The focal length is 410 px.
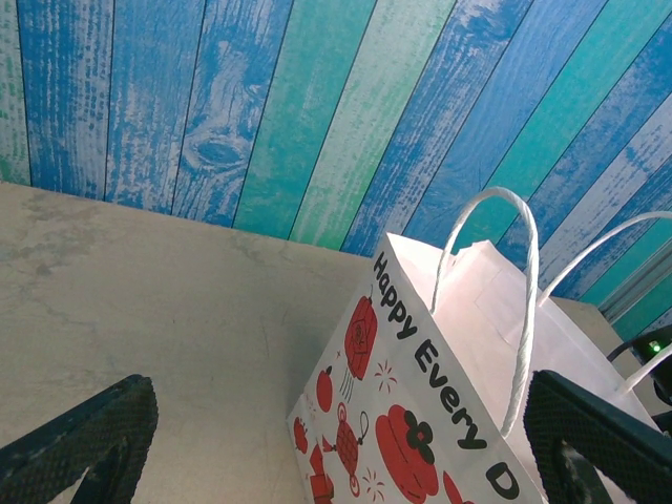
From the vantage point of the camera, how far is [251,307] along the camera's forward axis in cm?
54.3

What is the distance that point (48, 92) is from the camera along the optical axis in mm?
507

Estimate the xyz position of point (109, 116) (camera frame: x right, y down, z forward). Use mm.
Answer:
(-301, -180, 535)

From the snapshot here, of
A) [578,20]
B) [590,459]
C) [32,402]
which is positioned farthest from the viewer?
[578,20]

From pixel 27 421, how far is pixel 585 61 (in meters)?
0.776

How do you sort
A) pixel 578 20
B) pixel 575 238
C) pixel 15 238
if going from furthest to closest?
pixel 575 238
pixel 578 20
pixel 15 238

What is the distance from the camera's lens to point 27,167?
0.561 metres

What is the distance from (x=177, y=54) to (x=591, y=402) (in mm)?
561

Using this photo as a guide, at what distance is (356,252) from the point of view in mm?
738

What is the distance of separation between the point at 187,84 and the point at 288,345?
1.178 ft

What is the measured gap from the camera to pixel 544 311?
0.298 m

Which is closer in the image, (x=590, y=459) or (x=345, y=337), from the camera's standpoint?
(x=590, y=459)

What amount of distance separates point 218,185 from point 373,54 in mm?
289

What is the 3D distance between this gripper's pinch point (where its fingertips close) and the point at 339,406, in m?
0.245

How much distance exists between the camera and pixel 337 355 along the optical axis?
340mm

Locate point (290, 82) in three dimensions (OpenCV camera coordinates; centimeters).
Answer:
(-6.3, -22.5, 54.2)

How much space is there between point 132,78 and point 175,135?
0.283 feet

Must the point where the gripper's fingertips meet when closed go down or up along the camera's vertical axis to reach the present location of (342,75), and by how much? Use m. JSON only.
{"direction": "up", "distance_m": 0.270}

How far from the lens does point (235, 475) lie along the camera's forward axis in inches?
15.02

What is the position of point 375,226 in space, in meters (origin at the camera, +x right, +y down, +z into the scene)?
(0.065, -0.045, 0.708)

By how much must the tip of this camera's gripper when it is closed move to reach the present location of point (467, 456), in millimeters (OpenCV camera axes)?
(65, 70, 110)

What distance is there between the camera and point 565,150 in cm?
65.8

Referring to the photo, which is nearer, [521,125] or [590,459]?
[590,459]

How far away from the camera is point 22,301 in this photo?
1.418 ft

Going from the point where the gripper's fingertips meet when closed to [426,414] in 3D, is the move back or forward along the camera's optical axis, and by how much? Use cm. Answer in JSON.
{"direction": "forward", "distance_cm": 13.8}

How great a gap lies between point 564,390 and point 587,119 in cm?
68.5
